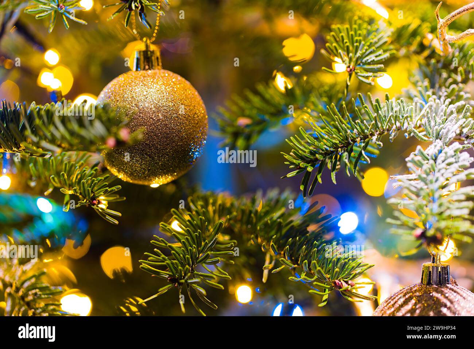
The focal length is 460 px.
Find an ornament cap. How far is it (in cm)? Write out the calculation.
Location: (147, 58)
Edges: (144, 69), (149, 39)
Span in the image = √((149 − 144)² + (69 − 39)²) = 30 px
True span ≈ 1.7 cm
Distance from the camera = focal length × true span ÷ span in the image = 460 × 1.7 ÷ 30 = 26.1 cm
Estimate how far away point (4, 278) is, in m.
0.256
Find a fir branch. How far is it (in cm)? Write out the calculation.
Location: (77, 183)
Edges: (28, 158), (120, 213)
Span in the image = √((120 − 28)² + (213 − 158)²) = 107 px
True span ≈ 5.6 cm
Distance from the camera = focal length × true span ÷ span in the image = 460 × 5.6 ÷ 107 = 24.1 cm
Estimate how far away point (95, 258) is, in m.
0.364
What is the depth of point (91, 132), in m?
0.193
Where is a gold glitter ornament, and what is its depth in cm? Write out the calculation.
Location: (156, 121)
Edges: (145, 38), (161, 183)
Span in the image = √((161 − 145)² + (183 − 38)²) = 146 px
True span ≈ 7.5 cm
Distance from the camera = focal length × true span ÷ span in the image = 460 × 7.5 ÷ 146 = 23.6 cm
